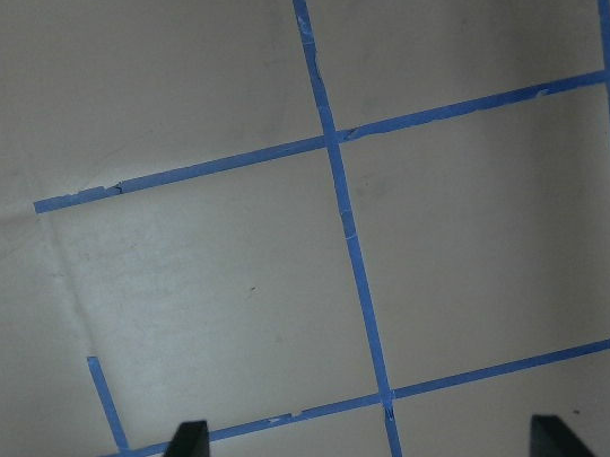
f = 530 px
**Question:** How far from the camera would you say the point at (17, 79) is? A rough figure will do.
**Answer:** roughly 42 centimetres

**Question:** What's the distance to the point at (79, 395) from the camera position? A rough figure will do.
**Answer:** roughly 48 centimetres

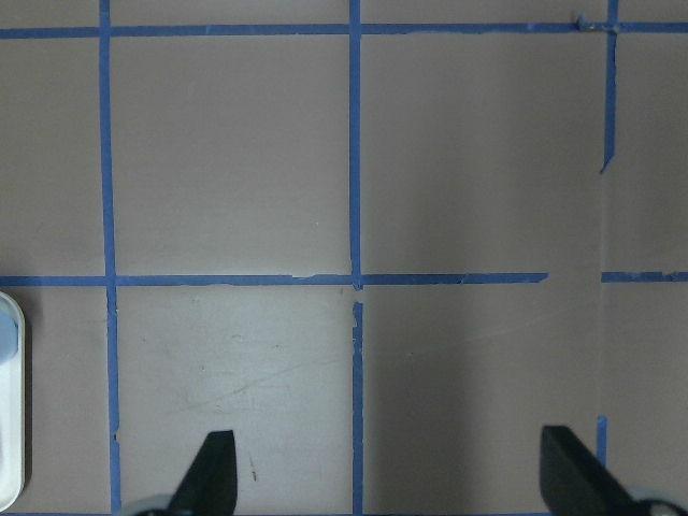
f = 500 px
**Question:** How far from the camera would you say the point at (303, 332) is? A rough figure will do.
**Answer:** roughly 49 centimetres

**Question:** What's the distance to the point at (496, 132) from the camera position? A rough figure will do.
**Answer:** roughly 48 centimetres

